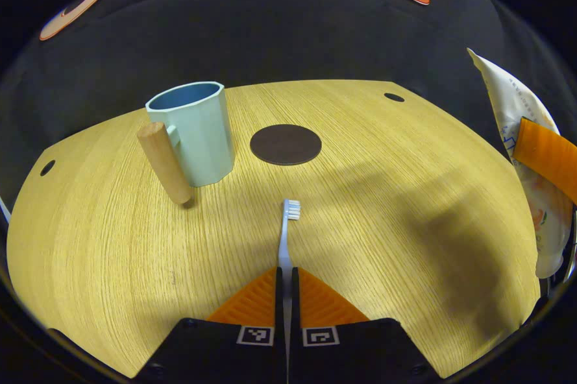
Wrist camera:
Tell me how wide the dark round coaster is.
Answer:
around 2.9 inches
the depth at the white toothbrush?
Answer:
around 5.5 inches
